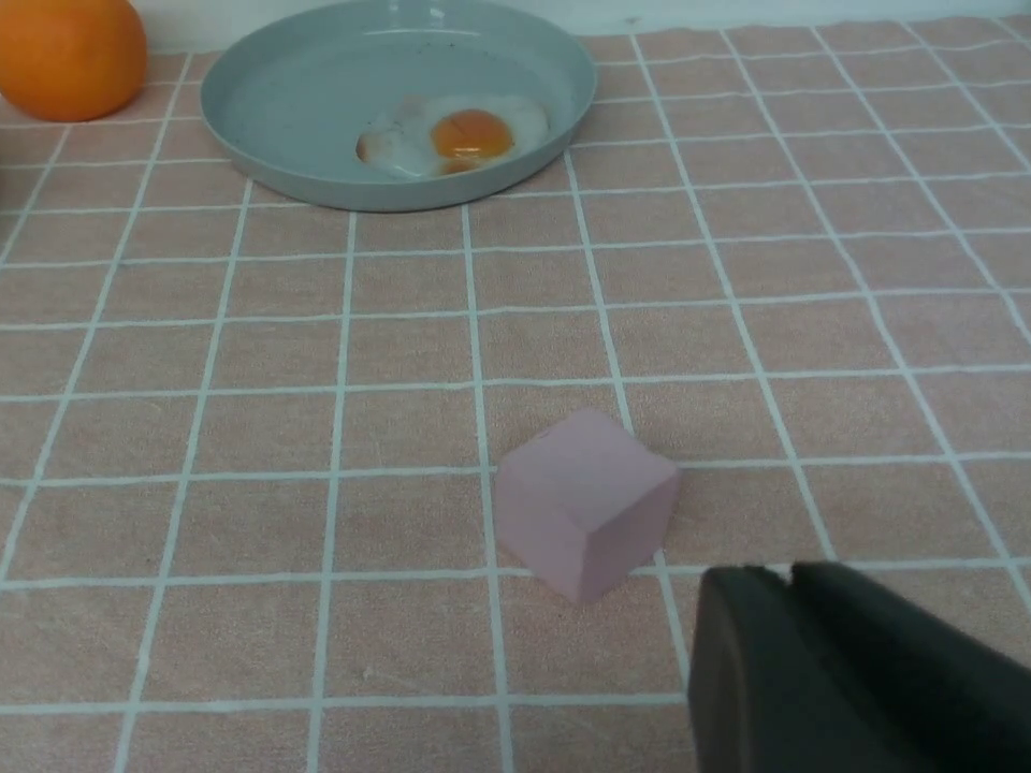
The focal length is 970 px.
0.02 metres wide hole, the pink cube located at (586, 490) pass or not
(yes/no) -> no
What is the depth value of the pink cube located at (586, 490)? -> roughly 25.2 centimetres
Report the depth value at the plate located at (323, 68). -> roughly 51.9 centimetres
